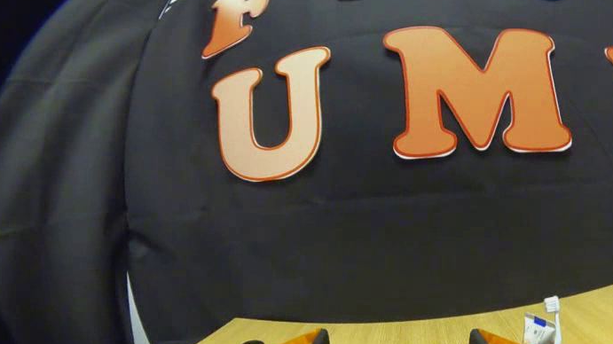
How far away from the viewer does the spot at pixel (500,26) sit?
Approximately 50.1 cm.

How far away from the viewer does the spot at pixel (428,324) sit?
Approximately 54.6 cm.

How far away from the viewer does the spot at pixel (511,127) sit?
Approximately 49.5 cm.

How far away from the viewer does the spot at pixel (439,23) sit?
Approximately 55.6 cm.

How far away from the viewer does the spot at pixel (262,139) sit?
Approximately 71.4 cm.

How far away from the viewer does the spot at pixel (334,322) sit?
Approximately 65.3 cm.

